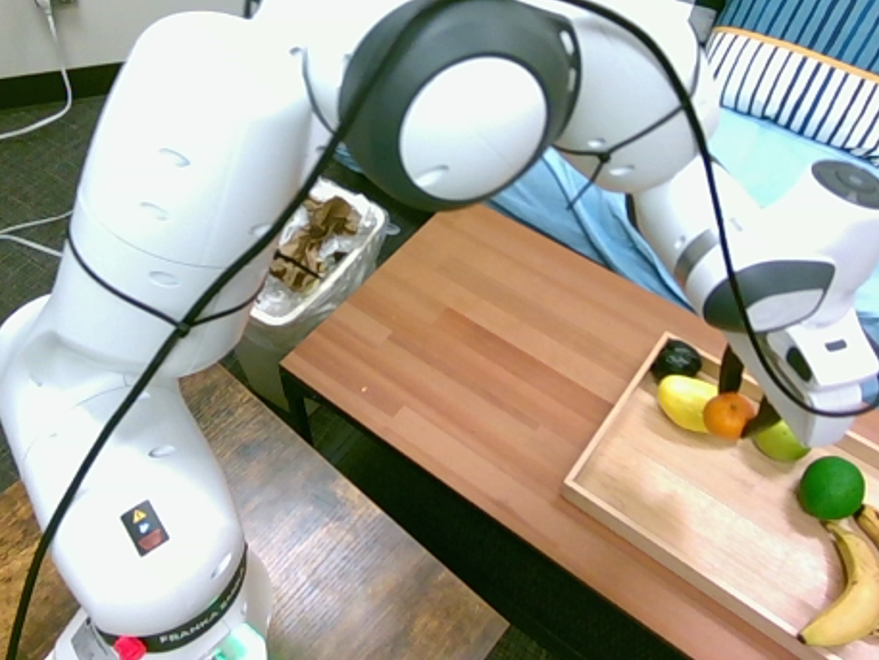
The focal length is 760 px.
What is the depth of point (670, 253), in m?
0.65
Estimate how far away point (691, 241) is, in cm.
62.9
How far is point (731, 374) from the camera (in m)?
0.82
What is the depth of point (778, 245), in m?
0.60
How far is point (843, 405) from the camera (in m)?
0.67
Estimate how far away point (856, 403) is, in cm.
67.6
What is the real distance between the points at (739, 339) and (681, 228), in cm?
21.6
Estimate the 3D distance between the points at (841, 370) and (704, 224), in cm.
18.3
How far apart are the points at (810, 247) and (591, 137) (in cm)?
26.0
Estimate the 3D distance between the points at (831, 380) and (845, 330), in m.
0.05
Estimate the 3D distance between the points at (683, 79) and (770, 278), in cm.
22.8
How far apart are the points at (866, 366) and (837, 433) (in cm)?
7.9
